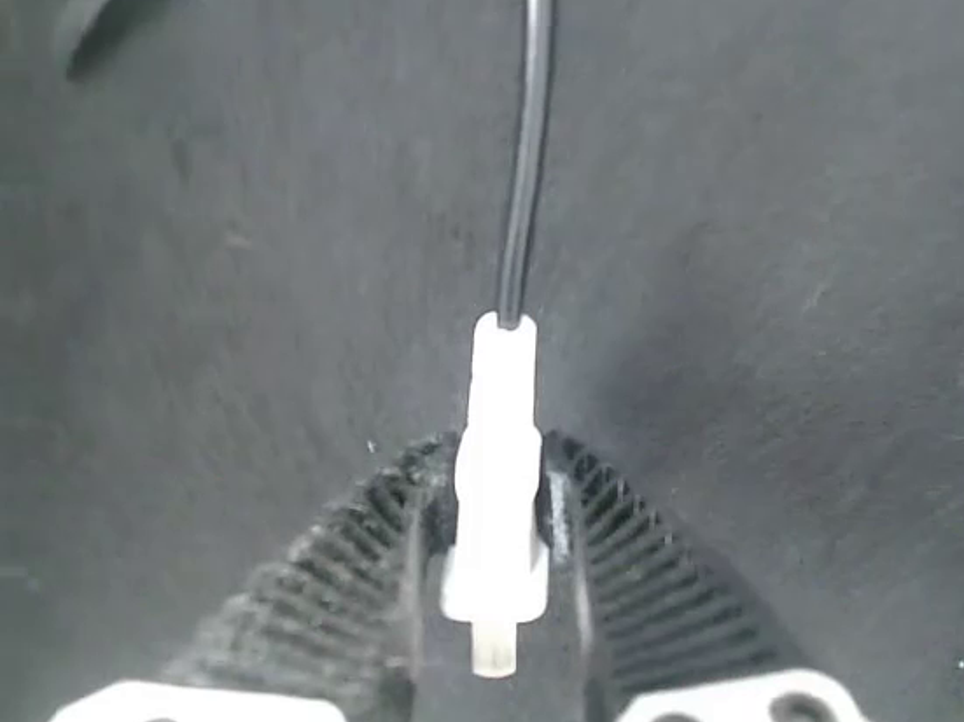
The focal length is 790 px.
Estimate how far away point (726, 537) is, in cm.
16.7
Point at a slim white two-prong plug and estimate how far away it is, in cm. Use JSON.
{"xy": [494, 469], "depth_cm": 11.5}
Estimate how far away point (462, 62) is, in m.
0.15
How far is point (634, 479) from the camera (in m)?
0.16
